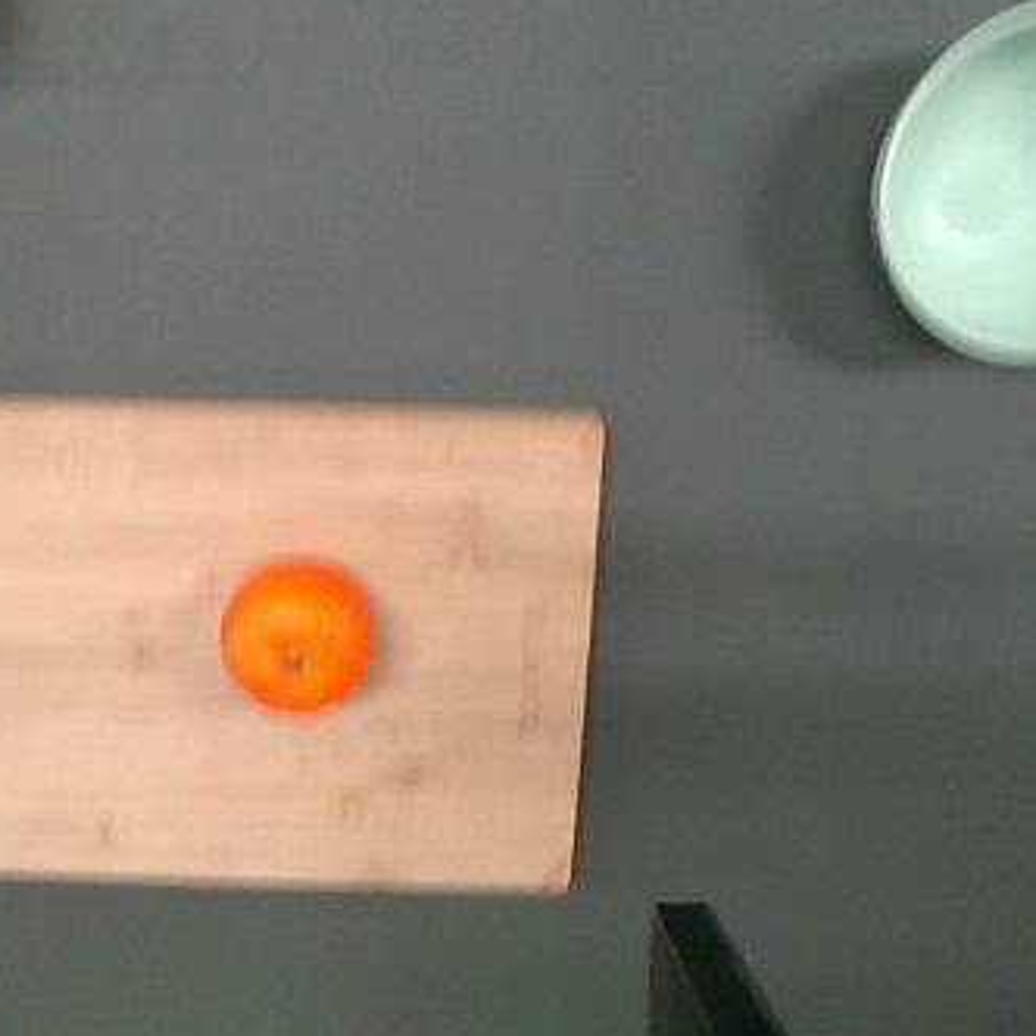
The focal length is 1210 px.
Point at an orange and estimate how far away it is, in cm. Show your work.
Position in the image: (294, 638)
Edge pixels: (219, 636), (372, 636)
Apparent span = 372 - 219 = 153 px
Physical span ≈ 6.6 cm
Distance from the camera = focal length · physical span / apparent span = 1210 · 6.6 / 153 = 52.2 cm
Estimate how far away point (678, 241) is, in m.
0.533
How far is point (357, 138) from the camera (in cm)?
52.4
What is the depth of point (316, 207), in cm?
53.2
